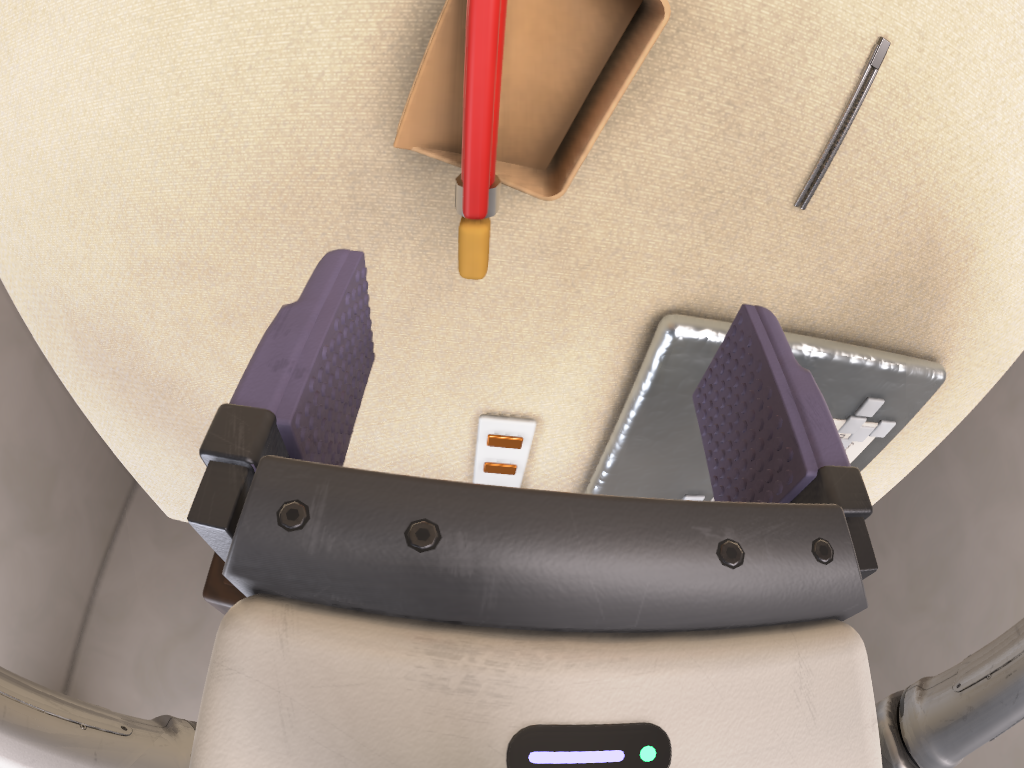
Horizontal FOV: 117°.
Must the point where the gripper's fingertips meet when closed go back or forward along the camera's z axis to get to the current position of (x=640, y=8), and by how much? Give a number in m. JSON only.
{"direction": "forward", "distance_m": 0.073}

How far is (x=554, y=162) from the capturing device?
26.8 centimetres

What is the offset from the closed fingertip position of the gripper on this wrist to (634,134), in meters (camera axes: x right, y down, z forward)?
(0.063, -0.135, 0.138)

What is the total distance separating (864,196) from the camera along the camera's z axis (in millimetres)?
277

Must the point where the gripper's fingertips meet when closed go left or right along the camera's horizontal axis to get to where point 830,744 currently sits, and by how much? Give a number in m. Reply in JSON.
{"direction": "right", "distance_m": 0.032}

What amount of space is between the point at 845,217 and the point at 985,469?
6.929ft

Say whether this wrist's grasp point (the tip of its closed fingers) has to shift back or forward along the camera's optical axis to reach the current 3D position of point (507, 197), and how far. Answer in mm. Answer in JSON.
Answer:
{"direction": "forward", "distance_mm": 176}

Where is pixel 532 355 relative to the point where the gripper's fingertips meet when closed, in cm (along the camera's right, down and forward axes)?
(0.7, -0.9, 28.2)

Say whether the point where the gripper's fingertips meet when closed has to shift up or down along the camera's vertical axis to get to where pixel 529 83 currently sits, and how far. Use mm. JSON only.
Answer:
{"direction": "up", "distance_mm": 132}

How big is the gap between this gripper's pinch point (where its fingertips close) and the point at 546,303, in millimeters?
245

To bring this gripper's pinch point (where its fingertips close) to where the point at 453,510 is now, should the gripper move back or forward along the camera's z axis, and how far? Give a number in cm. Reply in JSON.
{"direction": "back", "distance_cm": 6.5}

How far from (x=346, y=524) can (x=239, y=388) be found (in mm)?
38

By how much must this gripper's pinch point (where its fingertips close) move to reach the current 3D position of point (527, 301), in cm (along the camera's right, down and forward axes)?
(0.2, -4.7, 24.0)

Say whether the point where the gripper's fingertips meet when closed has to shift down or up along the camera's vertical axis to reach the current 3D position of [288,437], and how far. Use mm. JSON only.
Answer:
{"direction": "down", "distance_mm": 24}

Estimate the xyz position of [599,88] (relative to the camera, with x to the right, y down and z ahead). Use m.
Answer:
(0.046, -0.155, 0.229)

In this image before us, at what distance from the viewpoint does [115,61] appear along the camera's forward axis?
0.692ft

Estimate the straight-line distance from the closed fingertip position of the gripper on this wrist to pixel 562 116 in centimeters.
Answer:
16.6

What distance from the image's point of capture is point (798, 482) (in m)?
0.087

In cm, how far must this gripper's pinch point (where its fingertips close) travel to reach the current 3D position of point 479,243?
11.9

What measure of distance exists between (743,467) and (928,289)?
0.393m
